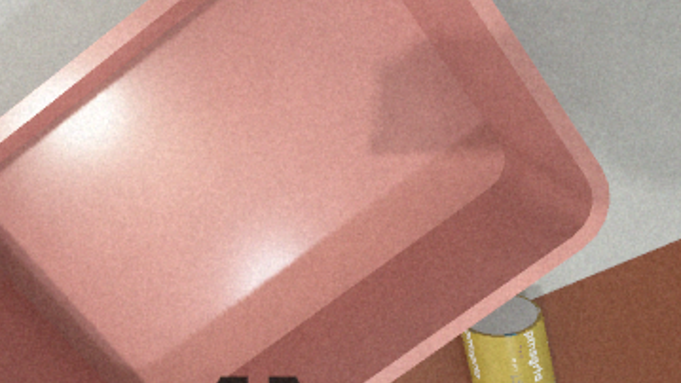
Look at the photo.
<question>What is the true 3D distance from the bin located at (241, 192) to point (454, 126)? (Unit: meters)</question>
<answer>0.093 meters.</answer>
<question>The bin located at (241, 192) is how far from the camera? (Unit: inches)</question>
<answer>9.2 inches.</answer>
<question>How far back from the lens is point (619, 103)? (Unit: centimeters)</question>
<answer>25.6 centimeters.</answer>
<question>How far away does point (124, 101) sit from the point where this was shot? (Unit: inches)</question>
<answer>8.4 inches.</answer>
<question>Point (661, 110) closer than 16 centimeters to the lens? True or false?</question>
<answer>False.</answer>
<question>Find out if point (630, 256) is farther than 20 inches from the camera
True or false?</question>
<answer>False.</answer>
